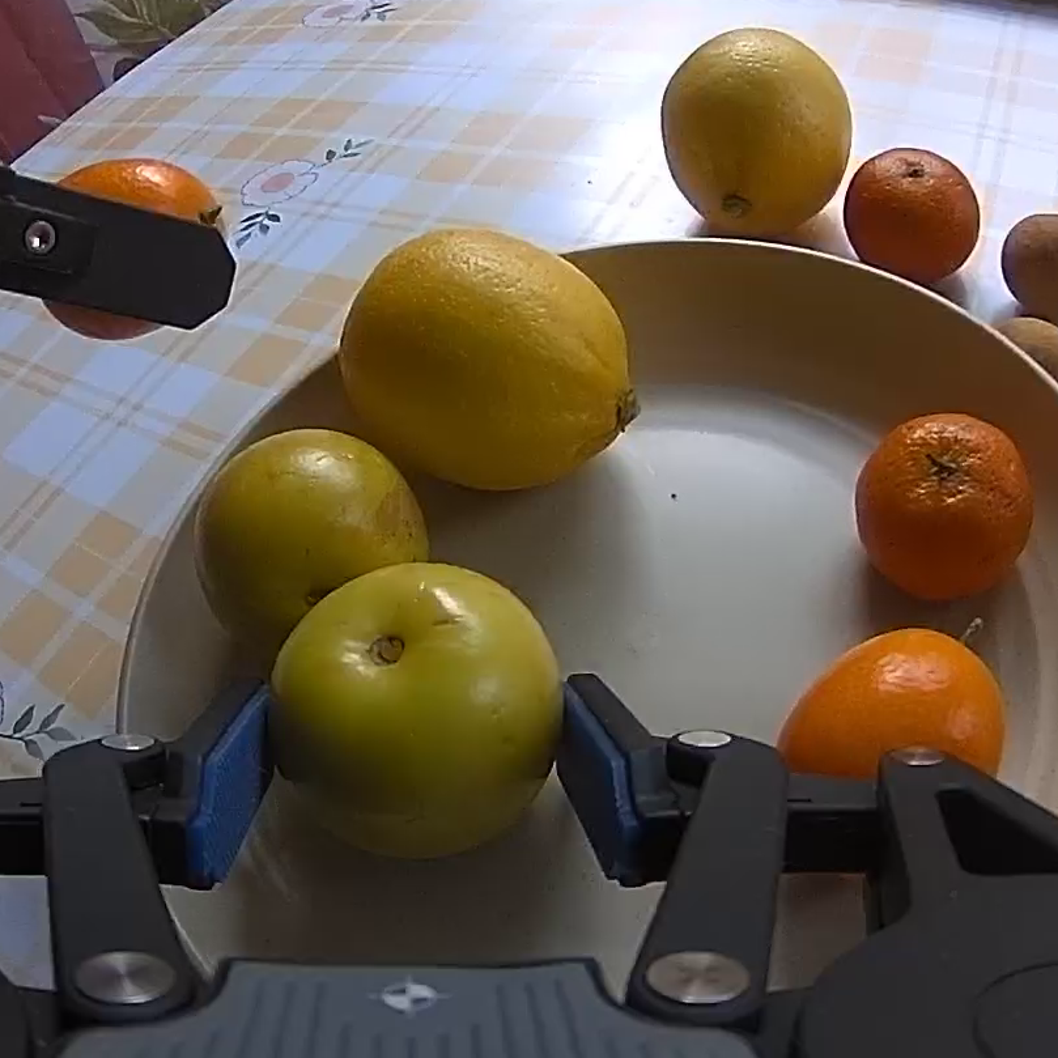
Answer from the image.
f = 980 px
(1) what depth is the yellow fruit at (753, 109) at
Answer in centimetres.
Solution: 22.6 centimetres
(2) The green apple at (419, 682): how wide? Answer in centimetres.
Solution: 3.9 centimetres
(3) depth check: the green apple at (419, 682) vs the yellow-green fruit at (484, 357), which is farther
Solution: the yellow-green fruit
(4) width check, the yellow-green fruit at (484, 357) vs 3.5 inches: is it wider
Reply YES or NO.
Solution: NO
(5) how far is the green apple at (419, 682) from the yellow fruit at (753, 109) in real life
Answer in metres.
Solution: 0.178 metres
